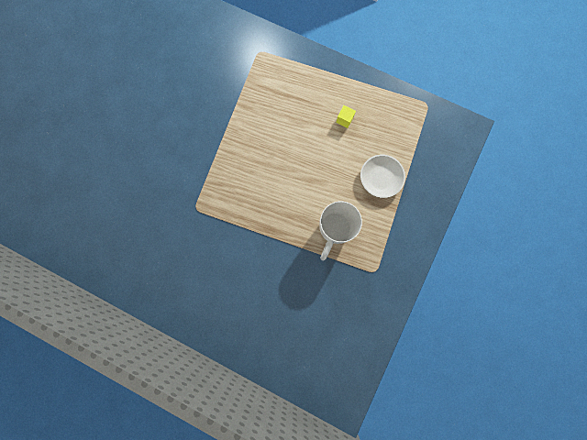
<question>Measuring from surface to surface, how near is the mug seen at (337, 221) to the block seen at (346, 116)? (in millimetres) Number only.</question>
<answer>206</answer>
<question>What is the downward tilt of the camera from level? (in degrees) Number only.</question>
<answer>81</answer>
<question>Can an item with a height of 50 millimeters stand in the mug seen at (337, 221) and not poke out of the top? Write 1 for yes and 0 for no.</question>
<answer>1</answer>
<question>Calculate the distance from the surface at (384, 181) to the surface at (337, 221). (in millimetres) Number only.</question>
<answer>146</answer>
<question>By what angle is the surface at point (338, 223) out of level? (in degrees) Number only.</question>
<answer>0</answer>
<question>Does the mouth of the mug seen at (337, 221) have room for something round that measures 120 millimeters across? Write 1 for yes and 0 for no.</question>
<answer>0</answer>
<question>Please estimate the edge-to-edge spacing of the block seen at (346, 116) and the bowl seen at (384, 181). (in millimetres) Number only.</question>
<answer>93</answer>
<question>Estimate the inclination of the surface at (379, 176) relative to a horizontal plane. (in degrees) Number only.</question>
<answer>0</answer>
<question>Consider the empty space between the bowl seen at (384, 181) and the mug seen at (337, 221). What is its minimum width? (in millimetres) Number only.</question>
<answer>72</answer>
